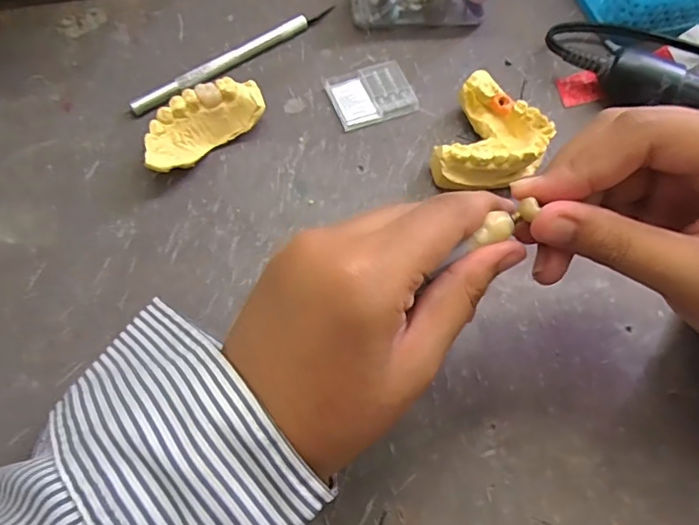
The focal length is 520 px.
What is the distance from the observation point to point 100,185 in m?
0.270

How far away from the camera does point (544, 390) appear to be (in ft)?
0.784

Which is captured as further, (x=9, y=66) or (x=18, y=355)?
(x=9, y=66)

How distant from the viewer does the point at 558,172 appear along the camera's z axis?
0.561 ft

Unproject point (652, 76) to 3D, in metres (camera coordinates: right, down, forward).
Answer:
(0.165, -0.101, 0.283)

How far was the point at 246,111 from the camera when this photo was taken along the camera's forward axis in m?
0.273

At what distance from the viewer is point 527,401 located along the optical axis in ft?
0.776

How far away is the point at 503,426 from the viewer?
232 mm

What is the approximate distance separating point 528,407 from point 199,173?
0.200 m

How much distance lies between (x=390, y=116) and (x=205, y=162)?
106mm

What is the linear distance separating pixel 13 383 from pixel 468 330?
0.673 feet

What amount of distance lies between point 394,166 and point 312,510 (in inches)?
7.15

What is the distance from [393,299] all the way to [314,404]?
0.128 ft

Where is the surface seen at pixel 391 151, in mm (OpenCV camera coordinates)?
(23, -61, 285)

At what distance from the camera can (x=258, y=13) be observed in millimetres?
323

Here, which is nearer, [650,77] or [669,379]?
[669,379]

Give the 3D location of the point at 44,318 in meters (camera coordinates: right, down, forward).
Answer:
(-0.141, 0.026, 0.240)

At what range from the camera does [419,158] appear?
0.285 metres

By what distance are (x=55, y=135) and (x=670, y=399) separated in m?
0.337

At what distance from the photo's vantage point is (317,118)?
0.293 metres

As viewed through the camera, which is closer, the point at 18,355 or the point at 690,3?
the point at 18,355

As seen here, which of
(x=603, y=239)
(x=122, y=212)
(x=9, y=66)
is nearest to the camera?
(x=603, y=239)

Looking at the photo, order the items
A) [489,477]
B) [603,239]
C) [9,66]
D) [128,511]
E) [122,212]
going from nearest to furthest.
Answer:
[128,511]
[603,239]
[489,477]
[122,212]
[9,66]
